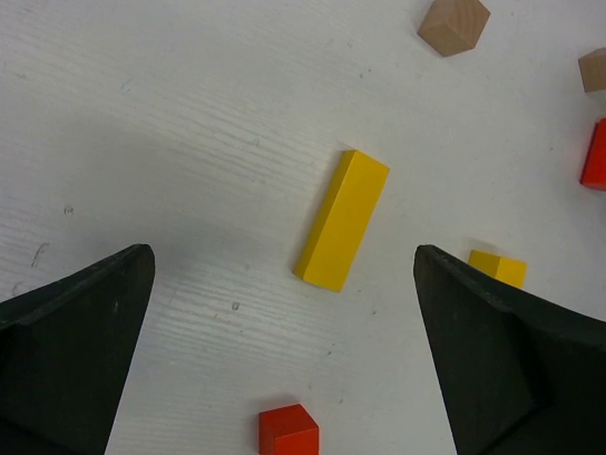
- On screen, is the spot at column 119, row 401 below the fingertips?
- Yes.
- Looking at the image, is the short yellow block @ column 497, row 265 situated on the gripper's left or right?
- Right.
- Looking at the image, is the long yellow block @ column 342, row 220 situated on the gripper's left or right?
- Right.
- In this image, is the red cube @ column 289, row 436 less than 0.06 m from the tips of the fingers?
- no
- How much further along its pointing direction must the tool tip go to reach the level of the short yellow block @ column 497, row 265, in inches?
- Something like 2.7 in.
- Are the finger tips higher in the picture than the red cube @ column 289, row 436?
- Yes.
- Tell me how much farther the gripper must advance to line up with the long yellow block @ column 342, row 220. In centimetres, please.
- Close to 6.8 cm.
